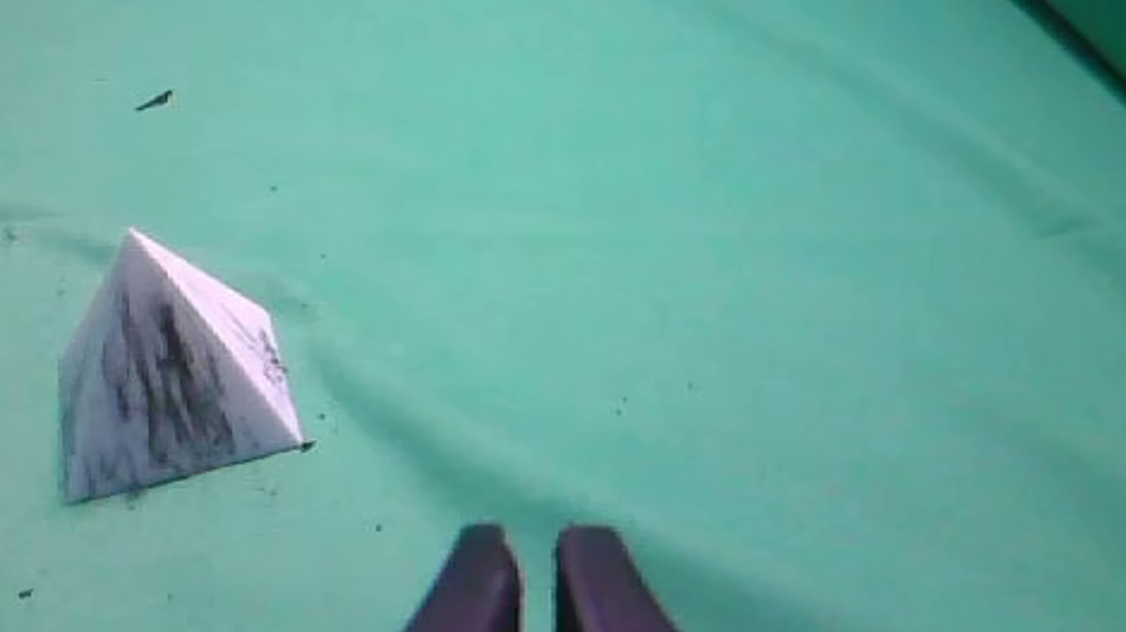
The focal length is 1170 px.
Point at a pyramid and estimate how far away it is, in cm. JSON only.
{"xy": [173, 374], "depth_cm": 31.1}
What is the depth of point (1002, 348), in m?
0.352
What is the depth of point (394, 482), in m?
0.311
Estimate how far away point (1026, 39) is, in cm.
50.8
